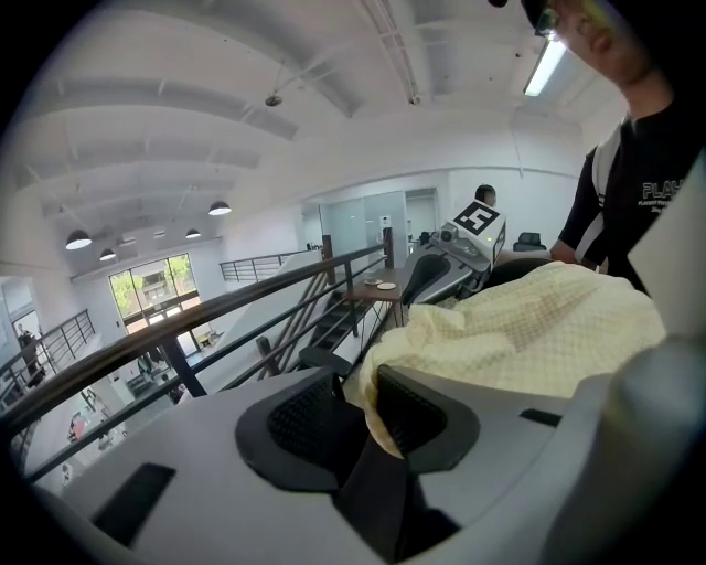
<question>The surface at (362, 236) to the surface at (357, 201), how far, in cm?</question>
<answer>Best guess: 113.4cm.</answer>
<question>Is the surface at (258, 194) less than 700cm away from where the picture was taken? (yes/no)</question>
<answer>yes</answer>
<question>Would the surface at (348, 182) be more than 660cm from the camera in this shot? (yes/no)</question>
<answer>no</answer>
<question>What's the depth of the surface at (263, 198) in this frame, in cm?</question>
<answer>About 412.8cm from the camera.</answer>
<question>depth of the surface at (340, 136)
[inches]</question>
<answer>Looks like 107.2in.</answer>
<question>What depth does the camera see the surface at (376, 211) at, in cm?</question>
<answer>475.6cm.</answer>
